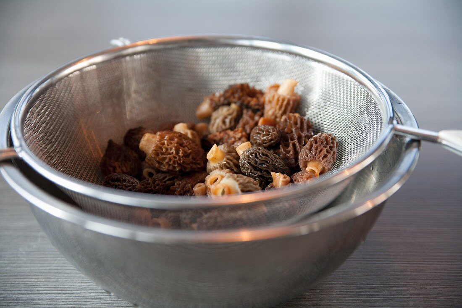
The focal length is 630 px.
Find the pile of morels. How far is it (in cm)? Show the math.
Pixel: (224, 148)
Edges: (100, 166), (335, 137)
Apparent size = √((335 − 100)² + (166 − 137)²) = 237 px
Real size ≈ 13.4 cm
Distance from the camera = focal length × real size / apparent size = 630 × 13.4 / 237 = 35.6 cm
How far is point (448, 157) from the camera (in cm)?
42.2
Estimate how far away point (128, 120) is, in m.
0.404
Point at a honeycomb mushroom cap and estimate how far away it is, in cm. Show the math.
Pixel: (172, 152)
Edges: (140, 143), (205, 161)
Apparent size = √((205 − 140)² + (161 − 143)²) = 67 px
Real size ≈ 3.8 cm
Distance from the camera = focal length × real size / apparent size = 630 × 3.8 / 67 = 35.7 cm
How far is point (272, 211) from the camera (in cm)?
28.3
